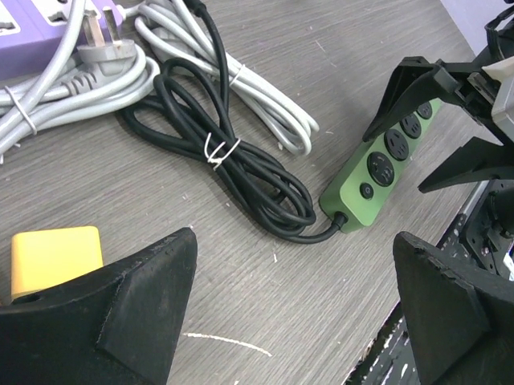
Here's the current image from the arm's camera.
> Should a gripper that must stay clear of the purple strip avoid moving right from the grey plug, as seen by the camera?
No
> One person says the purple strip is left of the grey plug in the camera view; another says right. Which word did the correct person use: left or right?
Left
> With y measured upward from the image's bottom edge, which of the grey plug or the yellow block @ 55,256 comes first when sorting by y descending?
The grey plug
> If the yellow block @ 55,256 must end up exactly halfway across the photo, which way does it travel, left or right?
Right
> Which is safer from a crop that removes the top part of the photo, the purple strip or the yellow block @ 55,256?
The yellow block
